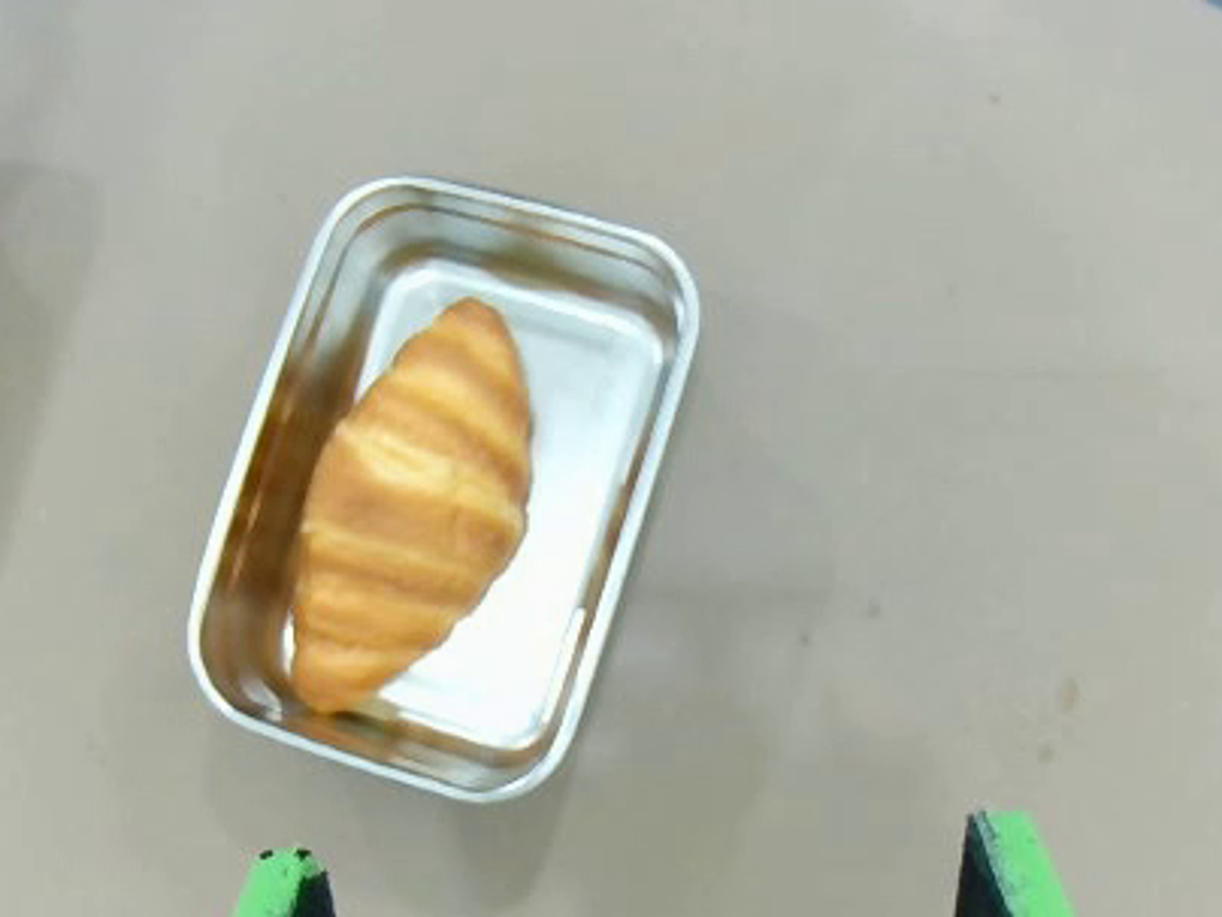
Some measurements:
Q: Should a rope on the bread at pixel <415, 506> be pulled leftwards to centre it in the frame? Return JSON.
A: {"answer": "no"}
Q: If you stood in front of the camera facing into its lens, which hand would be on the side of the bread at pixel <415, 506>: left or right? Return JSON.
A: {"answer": "right"}
